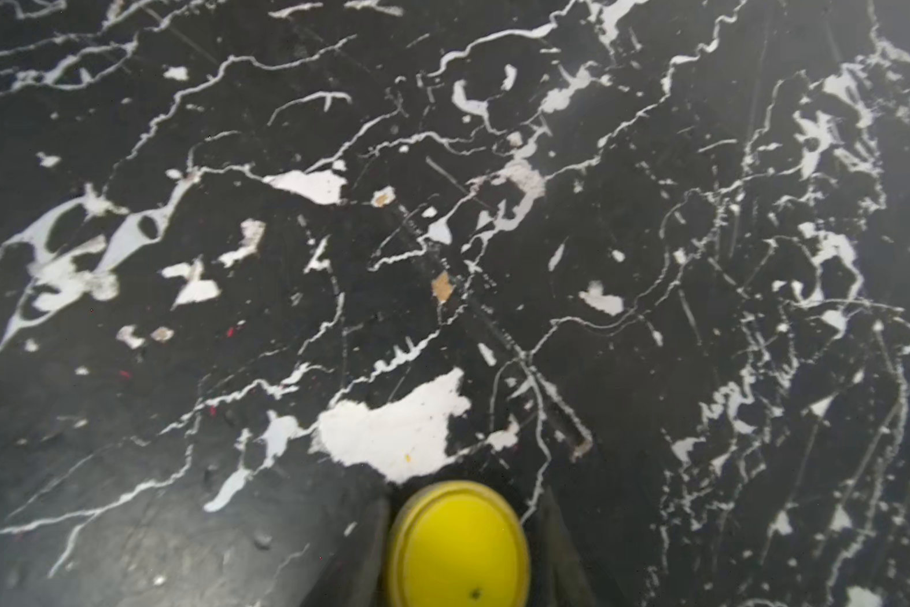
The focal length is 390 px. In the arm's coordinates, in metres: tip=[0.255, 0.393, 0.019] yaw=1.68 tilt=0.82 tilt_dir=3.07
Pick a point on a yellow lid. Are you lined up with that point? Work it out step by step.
Yellow lid: pixel (459, 563)
Where the gripper would land if it went straight down: (472, 523)
Gap right in the picture ~ -0.005 m
Gap up in the picture ~ -0.006 m
Picture right, in the arm's axes = (cos(yaw), sin(yaw)) = (cos(1.68), sin(1.68)) = (-0.109, 0.994)
Picture up, in the arm's axes = (-sin(yaw), cos(yaw)) = (-0.994, -0.109)
Move = gap right * picture right + gap up * picture up = -0.005 * (-0.109, 0.994) + (-0.006) * (-0.994, -0.109) = (0.007, -0.004) m
New position = tip + move = (0.255, 0.393) + (0.007, -0.004) = (0.262, 0.389) m
Length of the move = sqrt(0.007**2 + (-0.004)**2) = 0.008 m
Lined up (within 0.02 m)? 0.008 < 0.02, so yes
